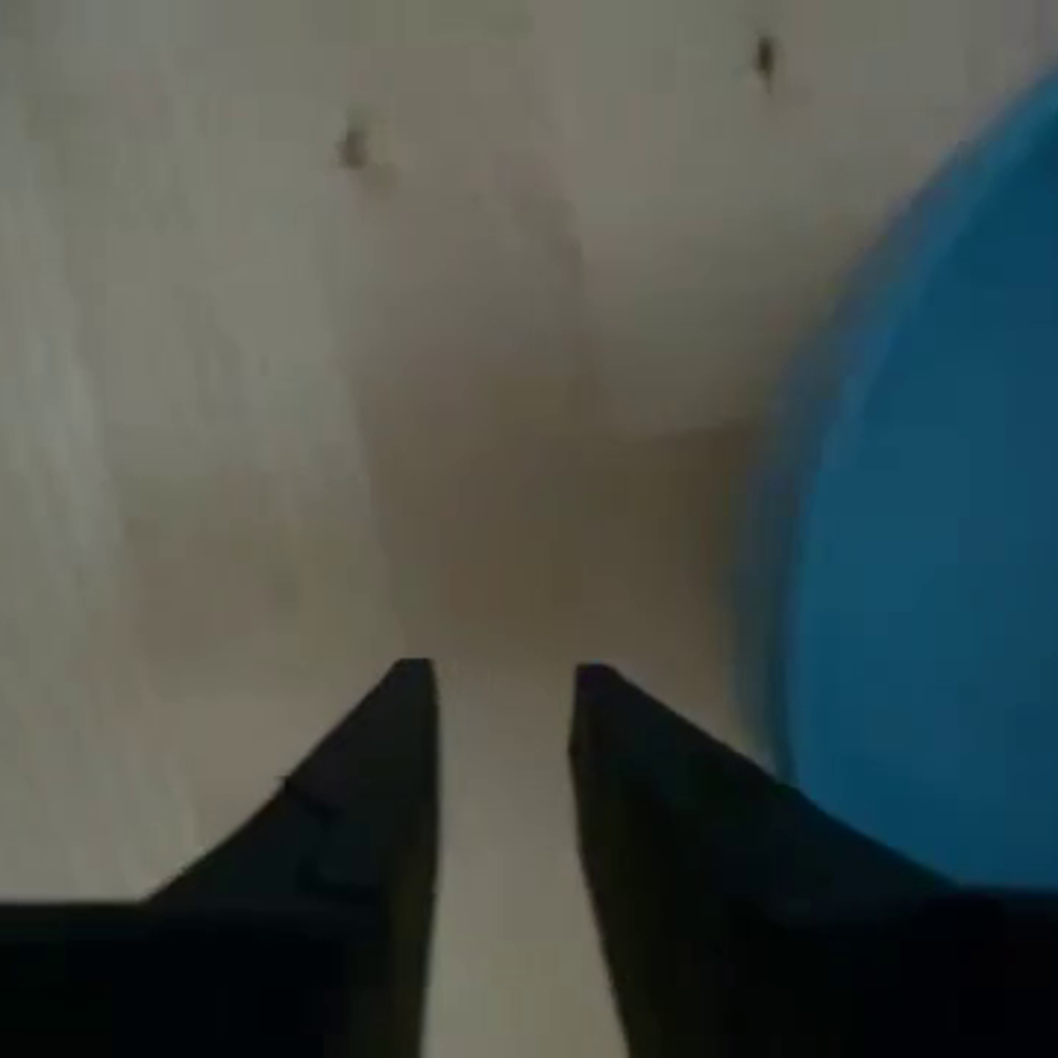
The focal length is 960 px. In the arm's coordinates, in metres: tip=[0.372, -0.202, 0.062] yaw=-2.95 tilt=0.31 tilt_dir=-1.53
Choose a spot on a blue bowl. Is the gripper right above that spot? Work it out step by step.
Blue bowl: pixel (1044, 598)
Going straight down, the gripper lands at: (448, 624)
Gap right in the picture ≈ 0.083 m
Gap up in the picture ≈ 0.008 m
Picture right, in the arm's axes = (cos(yaw), sin(yaw)) = (cos(-2.95), sin(-2.95)) = (-0.982, -0.190)
Picture up, in the arm's axes = (-sin(yaw), cos(yaw)) = (0.190, -0.982)
Move = gap right * picture right + gap up * picture up = 0.083 * (-0.982, -0.190) + 0.008 * (0.190, -0.982) = (-0.080, -0.024) m
Target = tip + move = (0.372, -0.202) + (-0.080, -0.024) = (0.292, -0.226) m
Distance to move = sqrt((-0.080)^2 + (-0.024)^2) = 0.084 m
Lined up (within 0.02 m)? 0.084 >= 0.02, so no
